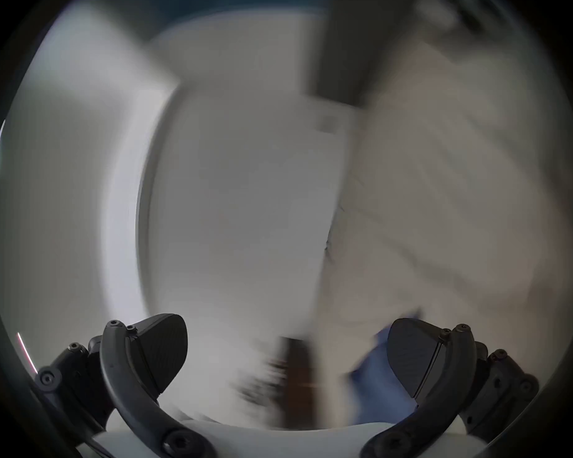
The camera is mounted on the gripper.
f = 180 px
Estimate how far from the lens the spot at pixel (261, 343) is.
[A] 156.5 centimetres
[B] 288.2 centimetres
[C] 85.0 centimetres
A

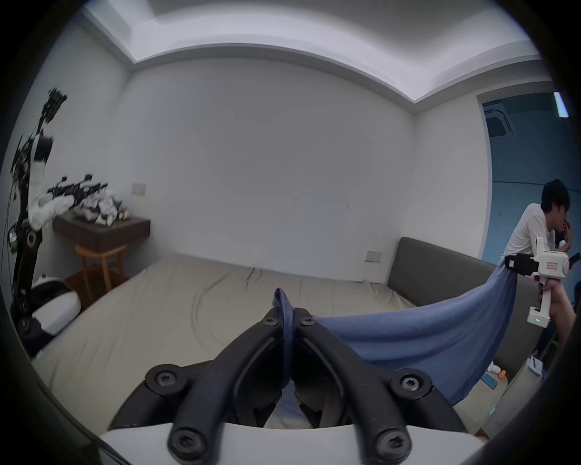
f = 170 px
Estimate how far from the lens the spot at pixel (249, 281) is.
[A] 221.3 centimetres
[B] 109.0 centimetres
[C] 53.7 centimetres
B

